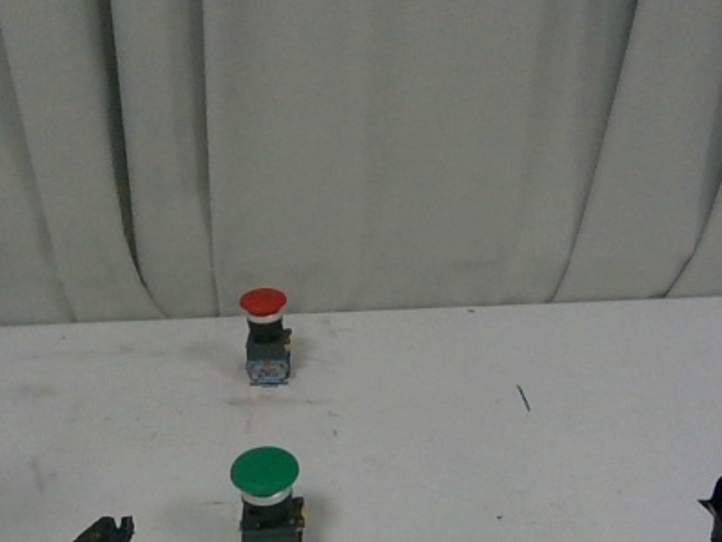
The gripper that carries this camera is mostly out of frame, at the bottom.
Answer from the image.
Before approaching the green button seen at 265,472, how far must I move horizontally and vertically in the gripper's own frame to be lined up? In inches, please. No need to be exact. Left 2 inches, down 7 inches.
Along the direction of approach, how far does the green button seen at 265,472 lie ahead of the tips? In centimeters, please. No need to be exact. 24 centimeters.
